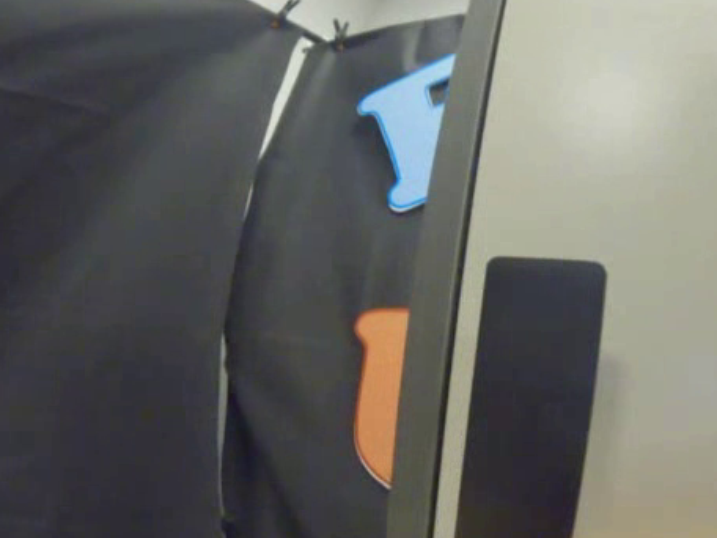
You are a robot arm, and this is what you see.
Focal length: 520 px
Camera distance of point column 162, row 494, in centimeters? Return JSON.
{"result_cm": 67.4}
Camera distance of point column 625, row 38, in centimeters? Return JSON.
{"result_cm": 15.6}
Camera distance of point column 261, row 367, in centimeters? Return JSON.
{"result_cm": 78.6}
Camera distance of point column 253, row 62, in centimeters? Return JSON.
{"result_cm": 97.0}
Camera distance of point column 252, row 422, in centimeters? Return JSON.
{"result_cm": 76.7}
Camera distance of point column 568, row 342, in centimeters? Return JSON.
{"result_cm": 10.3}
